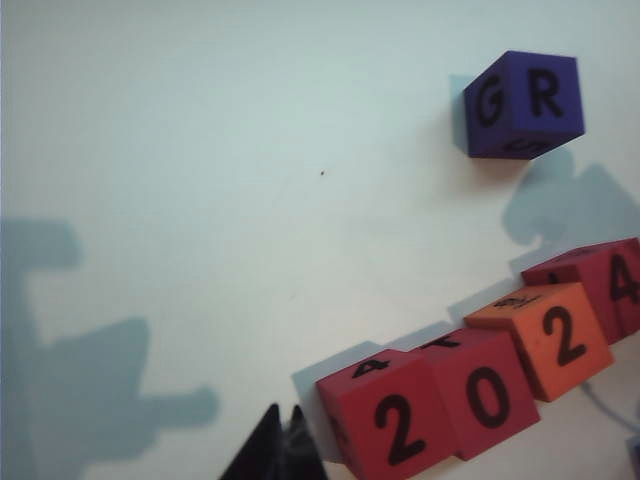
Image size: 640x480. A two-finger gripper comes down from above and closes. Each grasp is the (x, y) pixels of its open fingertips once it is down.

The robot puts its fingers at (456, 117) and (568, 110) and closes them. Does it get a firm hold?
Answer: Yes

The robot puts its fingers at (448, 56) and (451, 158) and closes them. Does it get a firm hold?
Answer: No

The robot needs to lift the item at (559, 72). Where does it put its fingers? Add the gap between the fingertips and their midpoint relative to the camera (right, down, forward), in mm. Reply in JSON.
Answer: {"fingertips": [[491, 52], [552, 170]], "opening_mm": 90, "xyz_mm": [130, -88, 308]}

